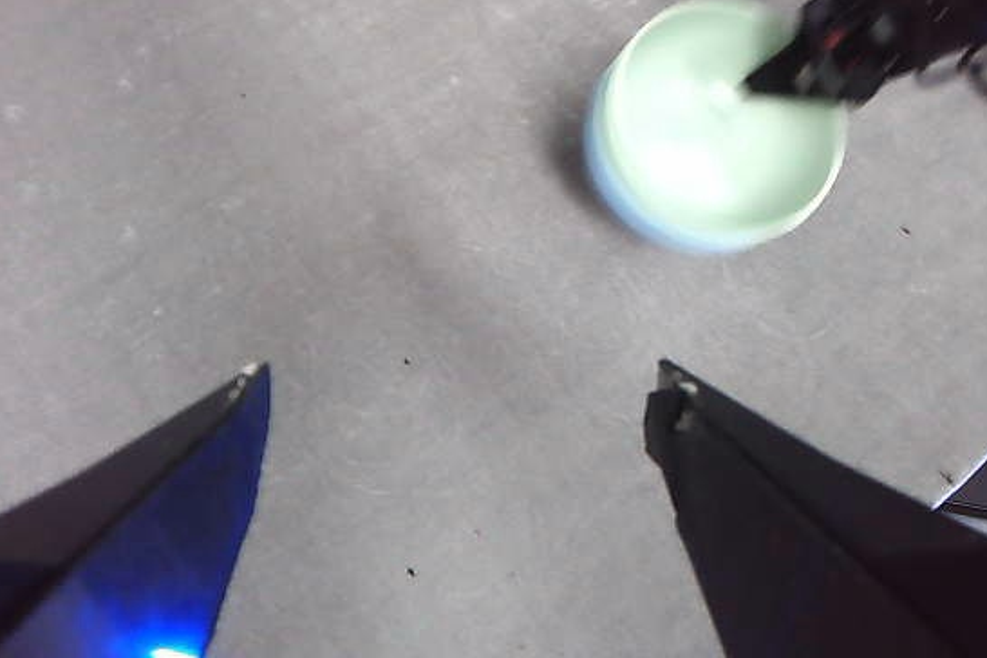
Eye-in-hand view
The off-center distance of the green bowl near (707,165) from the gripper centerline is 15.3 cm to the right.
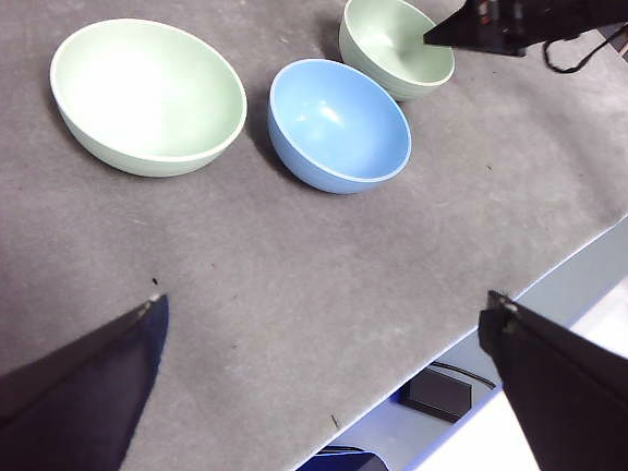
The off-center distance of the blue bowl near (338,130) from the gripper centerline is 1.2 cm to the right.
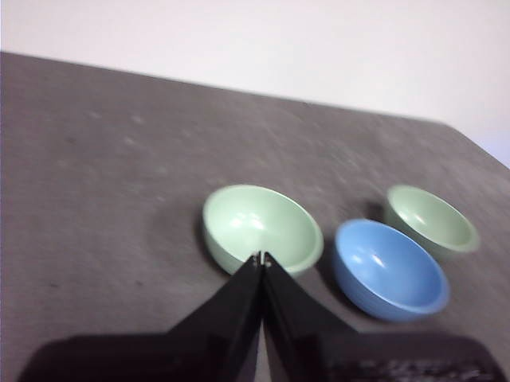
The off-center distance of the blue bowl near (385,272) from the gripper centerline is 16.4 cm to the right.
